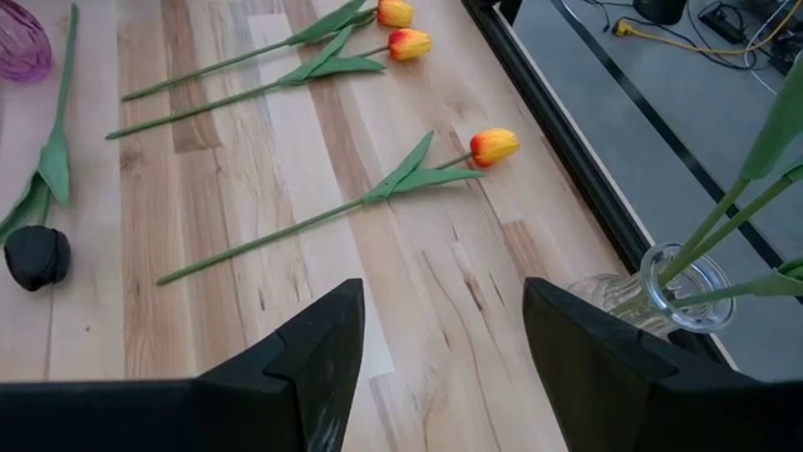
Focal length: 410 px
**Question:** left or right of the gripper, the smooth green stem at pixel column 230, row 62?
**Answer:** Left.

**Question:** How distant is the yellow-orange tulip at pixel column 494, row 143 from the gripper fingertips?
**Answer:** Around 294 millimetres.

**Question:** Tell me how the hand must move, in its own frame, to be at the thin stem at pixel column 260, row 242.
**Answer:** Left 130 millimetres, down 70 millimetres and forward 207 millimetres.

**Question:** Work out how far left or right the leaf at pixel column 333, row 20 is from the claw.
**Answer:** Left 96 millimetres.

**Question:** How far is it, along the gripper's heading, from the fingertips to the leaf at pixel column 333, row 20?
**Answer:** Around 416 millimetres.

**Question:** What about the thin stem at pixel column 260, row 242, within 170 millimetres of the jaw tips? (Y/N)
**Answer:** N.

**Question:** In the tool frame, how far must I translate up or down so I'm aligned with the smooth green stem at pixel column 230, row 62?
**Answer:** Up 70 millimetres.

